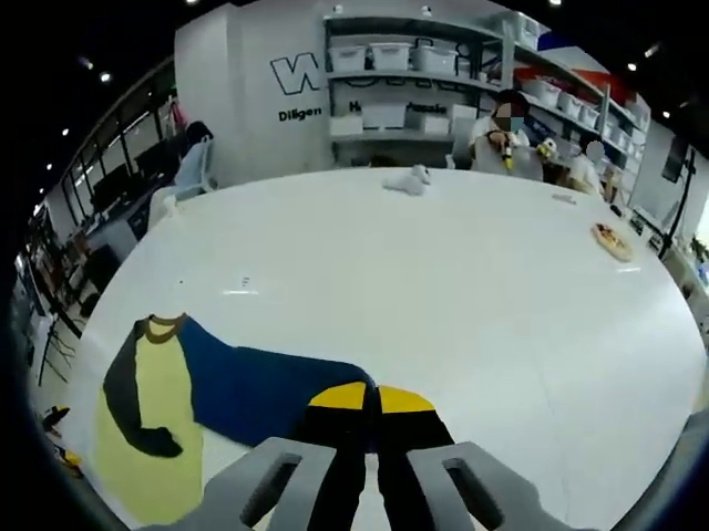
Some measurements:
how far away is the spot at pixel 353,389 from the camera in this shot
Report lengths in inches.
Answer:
The spot at pixel 353,389 sits about 3.9 inches away.
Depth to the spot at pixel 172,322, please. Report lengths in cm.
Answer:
The depth is 34.0 centimetres.
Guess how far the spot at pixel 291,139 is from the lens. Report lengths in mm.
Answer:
Approximately 2061 millimetres.
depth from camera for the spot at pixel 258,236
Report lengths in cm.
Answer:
Estimated at 53.4 centimetres.
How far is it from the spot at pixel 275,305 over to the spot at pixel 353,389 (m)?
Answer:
Estimated: 0.316 metres.
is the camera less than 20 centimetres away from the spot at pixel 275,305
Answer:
no
